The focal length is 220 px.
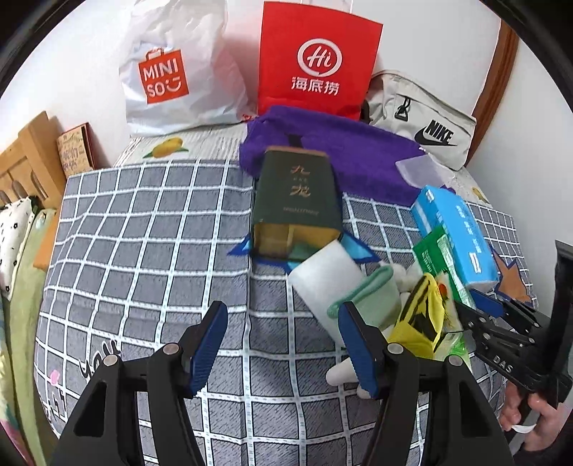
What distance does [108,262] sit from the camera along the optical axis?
0.196 meters

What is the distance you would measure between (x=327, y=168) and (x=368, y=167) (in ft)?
0.517

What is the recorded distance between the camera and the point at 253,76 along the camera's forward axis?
1.174 feet

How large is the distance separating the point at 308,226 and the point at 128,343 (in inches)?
7.73

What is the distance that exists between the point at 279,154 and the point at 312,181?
0.055 meters

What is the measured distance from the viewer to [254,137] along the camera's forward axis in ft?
0.932

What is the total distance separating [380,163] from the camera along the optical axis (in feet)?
1.168

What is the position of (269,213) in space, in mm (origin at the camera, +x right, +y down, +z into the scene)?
(-11, -30, 182)

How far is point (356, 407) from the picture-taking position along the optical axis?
151mm

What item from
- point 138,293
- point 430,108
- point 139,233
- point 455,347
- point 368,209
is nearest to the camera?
point 455,347

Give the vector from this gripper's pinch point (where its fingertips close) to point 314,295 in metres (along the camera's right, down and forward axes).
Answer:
(0.025, 0.001, 0.037)

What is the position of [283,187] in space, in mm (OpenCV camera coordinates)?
(0, -57, 199)

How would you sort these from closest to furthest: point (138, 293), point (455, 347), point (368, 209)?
1. point (455, 347)
2. point (138, 293)
3. point (368, 209)

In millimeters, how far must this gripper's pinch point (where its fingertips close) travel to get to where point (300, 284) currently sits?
45

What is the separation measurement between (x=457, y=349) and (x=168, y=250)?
12.44 inches

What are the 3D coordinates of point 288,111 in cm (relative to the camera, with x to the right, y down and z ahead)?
(1.0, -27.6, 37.9)

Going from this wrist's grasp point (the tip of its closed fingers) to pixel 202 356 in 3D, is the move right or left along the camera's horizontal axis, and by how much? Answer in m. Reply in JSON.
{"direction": "left", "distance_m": 0.031}

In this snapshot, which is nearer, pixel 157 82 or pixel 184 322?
pixel 184 322

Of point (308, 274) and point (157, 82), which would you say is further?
point (157, 82)

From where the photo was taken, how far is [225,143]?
0.342 metres

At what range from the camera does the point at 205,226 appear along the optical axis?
0.238 meters

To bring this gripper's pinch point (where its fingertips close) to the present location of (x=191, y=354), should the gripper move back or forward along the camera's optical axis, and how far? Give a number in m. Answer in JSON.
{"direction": "back", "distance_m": 0.061}

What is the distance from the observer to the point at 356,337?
0.085m

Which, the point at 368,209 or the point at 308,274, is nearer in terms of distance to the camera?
the point at 308,274

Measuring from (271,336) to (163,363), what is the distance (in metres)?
0.128

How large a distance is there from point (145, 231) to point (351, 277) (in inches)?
9.12

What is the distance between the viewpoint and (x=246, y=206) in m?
0.257
